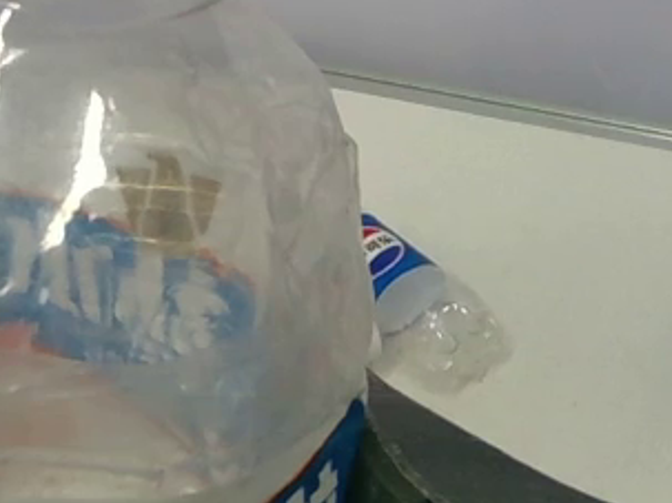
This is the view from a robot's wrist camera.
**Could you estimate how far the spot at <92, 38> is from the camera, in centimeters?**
About 7.9 cm.

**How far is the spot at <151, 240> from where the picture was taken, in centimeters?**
The spot at <151, 240> sits about 8.0 cm away.

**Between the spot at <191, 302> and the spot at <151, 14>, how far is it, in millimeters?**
It's about 25 mm.

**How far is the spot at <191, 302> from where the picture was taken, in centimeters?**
8.2 cm.

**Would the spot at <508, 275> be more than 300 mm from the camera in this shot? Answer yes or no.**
Yes

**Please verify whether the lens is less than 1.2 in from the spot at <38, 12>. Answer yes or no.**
No

